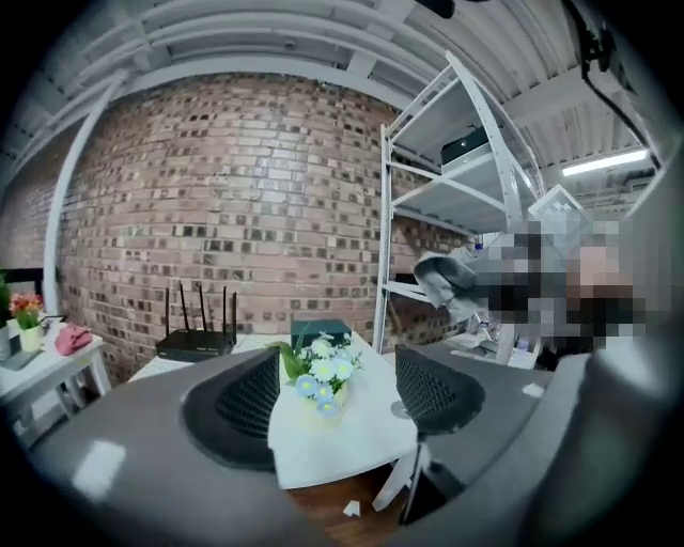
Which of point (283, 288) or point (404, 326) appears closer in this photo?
point (283, 288)

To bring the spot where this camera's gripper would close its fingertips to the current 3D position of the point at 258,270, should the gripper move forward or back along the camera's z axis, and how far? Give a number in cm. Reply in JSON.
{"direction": "forward", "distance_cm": 53.5}

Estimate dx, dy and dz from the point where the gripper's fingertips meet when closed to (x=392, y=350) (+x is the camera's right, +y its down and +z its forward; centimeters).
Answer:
(30.1, 43.5, 77.7)

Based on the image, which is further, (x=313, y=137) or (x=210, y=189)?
(x=313, y=137)

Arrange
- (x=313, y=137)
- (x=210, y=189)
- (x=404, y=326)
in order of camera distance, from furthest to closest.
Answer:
(x=404, y=326), (x=313, y=137), (x=210, y=189)

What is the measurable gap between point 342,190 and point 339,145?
0.278 m

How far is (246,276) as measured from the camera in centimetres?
62.9

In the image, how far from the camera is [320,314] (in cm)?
73.9

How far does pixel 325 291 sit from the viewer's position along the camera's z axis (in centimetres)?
74.5

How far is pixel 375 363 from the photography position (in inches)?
19.79

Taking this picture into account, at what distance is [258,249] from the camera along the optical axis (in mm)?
644

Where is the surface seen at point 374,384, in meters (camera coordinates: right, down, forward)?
(0.094, 0.322, 0.395)

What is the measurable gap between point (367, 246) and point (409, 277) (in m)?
0.261

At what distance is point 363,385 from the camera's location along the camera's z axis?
1.280ft

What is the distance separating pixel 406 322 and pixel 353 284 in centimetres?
43.3

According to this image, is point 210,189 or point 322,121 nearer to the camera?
point 210,189

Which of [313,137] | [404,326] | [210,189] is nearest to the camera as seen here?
[210,189]

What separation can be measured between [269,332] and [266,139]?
93.4cm

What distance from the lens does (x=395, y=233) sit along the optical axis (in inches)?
34.09

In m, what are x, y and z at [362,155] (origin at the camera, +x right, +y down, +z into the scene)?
(0.121, -0.648, 0.796)

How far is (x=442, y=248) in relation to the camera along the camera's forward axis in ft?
3.294

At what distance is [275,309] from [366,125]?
1.174 m

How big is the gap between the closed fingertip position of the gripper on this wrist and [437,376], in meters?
0.065

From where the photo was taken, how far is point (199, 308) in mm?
558

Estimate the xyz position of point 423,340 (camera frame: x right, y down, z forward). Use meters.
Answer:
(0.557, 0.476, 0.972)

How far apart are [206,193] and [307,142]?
0.547 meters

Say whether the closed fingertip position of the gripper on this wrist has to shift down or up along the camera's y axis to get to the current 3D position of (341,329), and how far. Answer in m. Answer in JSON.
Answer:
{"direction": "down", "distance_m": 0.192}
